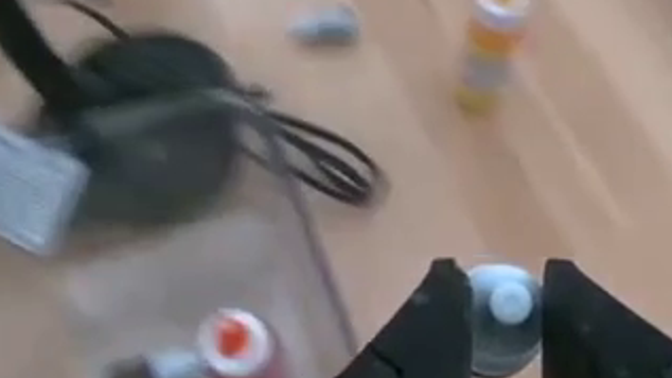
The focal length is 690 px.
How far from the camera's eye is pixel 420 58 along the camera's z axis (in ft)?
1.584

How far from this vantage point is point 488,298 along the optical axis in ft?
0.335

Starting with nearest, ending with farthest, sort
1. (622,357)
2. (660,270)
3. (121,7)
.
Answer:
(622,357), (660,270), (121,7)

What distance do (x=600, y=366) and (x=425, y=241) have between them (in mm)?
350

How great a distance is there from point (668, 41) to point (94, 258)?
16.42 inches

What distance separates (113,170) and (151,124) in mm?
37

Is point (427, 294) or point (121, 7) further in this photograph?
point (121, 7)

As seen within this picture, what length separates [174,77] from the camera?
429 mm

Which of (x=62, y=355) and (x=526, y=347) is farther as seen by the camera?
(x=62, y=355)

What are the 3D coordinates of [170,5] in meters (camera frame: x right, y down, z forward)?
(-0.115, -0.130, 0.512)

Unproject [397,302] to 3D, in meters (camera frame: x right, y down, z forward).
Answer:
(0.037, 0.066, 0.402)

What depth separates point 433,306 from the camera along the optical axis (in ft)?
0.290

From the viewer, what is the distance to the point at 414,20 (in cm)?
49.9

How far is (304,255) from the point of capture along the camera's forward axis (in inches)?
16.49

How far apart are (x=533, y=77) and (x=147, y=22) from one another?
273 mm

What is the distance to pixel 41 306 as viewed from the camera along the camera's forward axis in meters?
0.414

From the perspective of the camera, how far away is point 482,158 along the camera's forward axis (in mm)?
442

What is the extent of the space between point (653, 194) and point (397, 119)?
17.6 cm

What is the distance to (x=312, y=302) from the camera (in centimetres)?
40.4

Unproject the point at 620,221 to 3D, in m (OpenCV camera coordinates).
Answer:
(0.180, 0.021, 0.416)

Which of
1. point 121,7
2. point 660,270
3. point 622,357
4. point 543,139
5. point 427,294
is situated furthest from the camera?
point 121,7

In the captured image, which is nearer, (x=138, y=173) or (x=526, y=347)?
(x=526, y=347)

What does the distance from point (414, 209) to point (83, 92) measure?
8.15 inches
